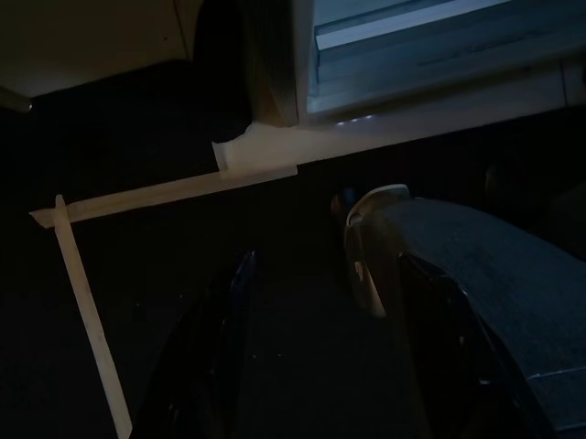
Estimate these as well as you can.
Pick the nearer of the point at (355, 103) and the point at (67, 303).
1: the point at (67, 303)
2: the point at (355, 103)
2
Depth reading at the point at (20, 387)?
1: 147.0 cm
2: 47.2 cm
3: 68.9 cm
4: 100.6 cm
3
Can you tell how far the point at (65, 304) is from the camera?
1: 31.6 cm
2: 66.1 cm
2
Distance from the point at (67, 303) to the point at (286, 157)?
1: 46.9 cm
2: 73.1 cm
3: 19.4 cm
4: 30.2 cm
1
Find the distance between the point at (286, 157) and the camera.
1: 31.8 cm
2: 61.4 cm
3: 16.4 cm
4: 8.5 cm
2
What depth does the camera see the point at (355, 360) at?
1: 115.7 cm
2: 65.6 cm
3: 37.2 cm
2
